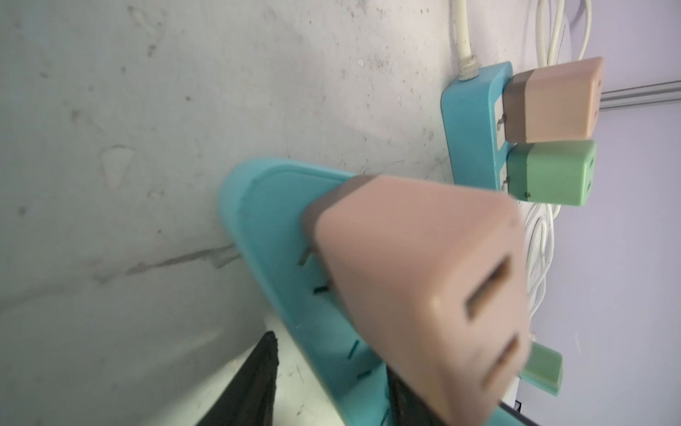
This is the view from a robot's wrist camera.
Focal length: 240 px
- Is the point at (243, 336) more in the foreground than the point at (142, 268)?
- no
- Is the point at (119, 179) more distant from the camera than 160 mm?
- no
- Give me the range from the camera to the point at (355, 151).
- about 123 mm
